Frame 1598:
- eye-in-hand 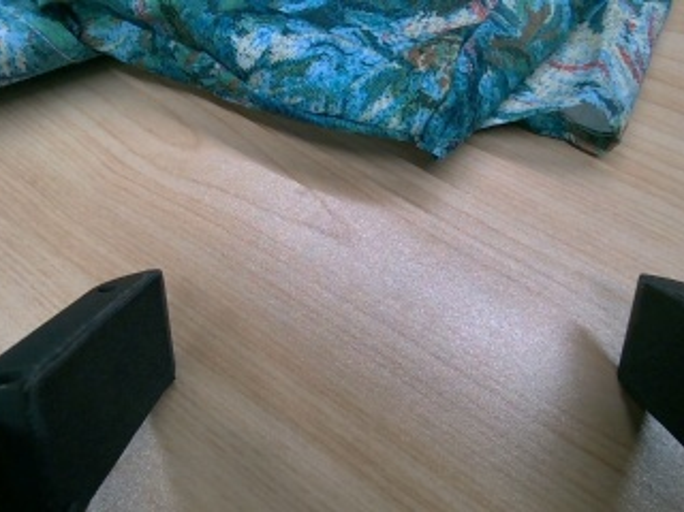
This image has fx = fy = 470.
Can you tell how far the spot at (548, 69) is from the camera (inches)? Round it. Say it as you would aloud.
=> five inches
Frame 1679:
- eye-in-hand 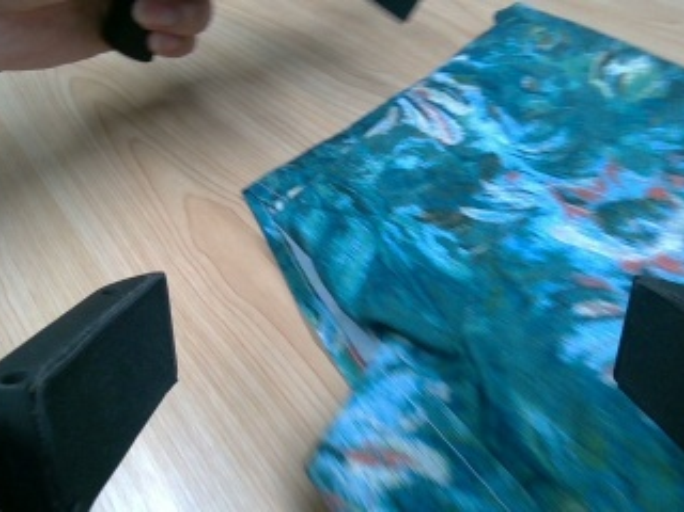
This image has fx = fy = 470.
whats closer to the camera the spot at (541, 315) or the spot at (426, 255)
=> the spot at (541, 315)
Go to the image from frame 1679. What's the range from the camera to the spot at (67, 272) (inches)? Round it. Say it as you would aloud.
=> seven inches
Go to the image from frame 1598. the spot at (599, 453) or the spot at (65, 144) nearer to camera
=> the spot at (599, 453)
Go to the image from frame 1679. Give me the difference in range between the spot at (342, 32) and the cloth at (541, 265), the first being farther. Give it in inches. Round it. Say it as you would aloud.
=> five inches
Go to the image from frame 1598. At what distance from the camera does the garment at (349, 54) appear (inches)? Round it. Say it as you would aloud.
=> four inches
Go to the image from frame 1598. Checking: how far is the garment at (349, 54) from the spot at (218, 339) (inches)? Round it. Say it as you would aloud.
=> three inches
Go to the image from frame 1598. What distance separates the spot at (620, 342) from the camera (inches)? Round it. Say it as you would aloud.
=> four inches
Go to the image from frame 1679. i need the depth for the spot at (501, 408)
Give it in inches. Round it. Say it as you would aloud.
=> five inches
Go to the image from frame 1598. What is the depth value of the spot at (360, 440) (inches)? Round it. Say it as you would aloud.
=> four inches
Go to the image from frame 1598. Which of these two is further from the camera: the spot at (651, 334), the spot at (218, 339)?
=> the spot at (218, 339)
